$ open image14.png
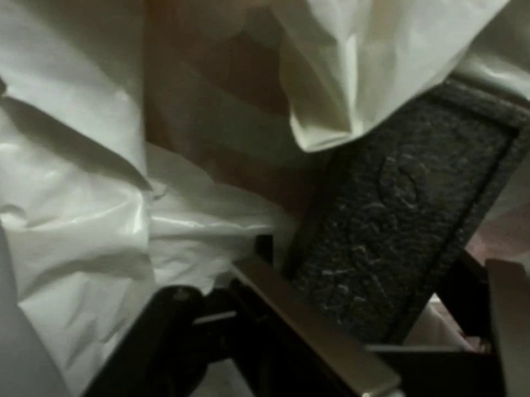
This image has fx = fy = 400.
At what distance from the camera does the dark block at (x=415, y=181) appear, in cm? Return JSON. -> {"value_cm": 12.6}
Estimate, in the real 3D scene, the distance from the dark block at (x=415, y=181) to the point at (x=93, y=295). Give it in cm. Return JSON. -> {"value_cm": 11.8}
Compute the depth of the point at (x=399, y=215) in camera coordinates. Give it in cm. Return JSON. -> {"value_cm": 13.2}
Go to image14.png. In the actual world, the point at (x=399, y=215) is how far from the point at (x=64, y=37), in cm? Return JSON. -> {"value_cm": 11.2}
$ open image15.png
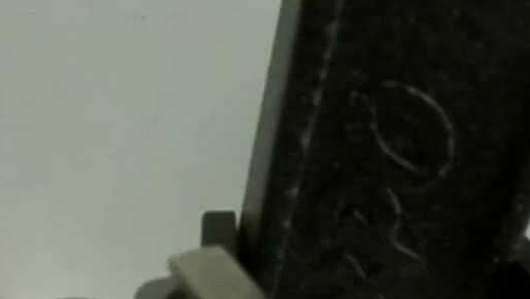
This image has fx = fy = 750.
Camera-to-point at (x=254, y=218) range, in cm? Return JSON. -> {"value_cm": 14.5}
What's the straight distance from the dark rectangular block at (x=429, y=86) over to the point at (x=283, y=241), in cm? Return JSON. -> {"value_cm": 3.9}
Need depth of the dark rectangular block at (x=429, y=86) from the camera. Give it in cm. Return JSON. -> {"value_cm": 12.8}
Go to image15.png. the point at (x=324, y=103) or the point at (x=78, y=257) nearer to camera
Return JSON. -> {"value": "point at (x=324, y=103)"}
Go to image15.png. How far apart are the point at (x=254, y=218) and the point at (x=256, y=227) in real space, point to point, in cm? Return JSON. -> {"value_cm": 0.3}
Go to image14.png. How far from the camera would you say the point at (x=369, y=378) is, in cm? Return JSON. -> {"value_cm": 7.3}
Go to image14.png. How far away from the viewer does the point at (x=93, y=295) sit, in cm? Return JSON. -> {"value_cm": 14.8}
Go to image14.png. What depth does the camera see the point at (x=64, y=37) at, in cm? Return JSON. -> {"value_cm": 11.2}
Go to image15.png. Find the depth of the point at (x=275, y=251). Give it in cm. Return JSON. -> {"value_cm": 14.0}
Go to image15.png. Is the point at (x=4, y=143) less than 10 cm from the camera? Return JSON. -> {"value": false}
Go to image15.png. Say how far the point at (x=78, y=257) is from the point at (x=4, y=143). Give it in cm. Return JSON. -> {"value_cm": 4.5}
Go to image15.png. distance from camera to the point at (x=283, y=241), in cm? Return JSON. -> {"value_cm": 13.9}
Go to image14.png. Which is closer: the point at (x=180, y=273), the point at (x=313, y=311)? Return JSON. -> {"value": "point at (x=313, y=311)"}
